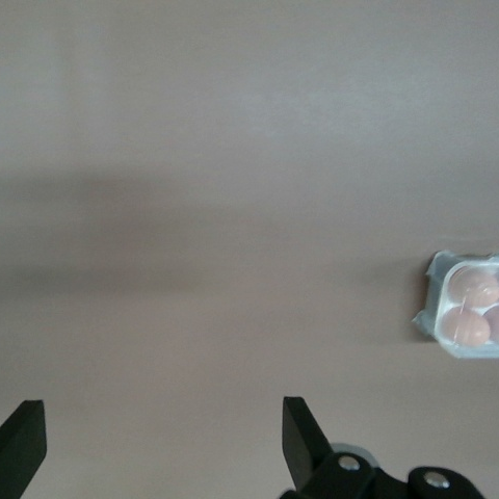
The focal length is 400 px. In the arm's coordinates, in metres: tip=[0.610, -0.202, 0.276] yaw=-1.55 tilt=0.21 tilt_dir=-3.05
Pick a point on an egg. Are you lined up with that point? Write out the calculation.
Egg: pixel (464, 326)
Going straight down, the gripper lands at: (177, 235)
Offset right in the image: about 0.299 m
Offset up in the image: about -0.094 m
Image right, in the arm's axes = (cos(yaw), sin(yaw)) = (cos(-1.55), sin(-1.55)) = (0.021, -1.000)
Image up, in the arm's axes = (-sin(yaw), cos(yaw)) = (1.000, 0.021)
Move = offset right * image right + offset up * image up = 0.299 * (0.021, -1.000) + (-0.094) * (1.000, 0.021) = (-0.088, -0.301) m
Target = tip + move = (0.610, -0.202) + (-0.088, -0.301) = (0.522, -0.503) m
Distance to move = sqrt((-0.088)^2 + (-0.301)^2) = 0.314 m
Lined up (within 0.02 m)? 0.314 >= 0.02, so no
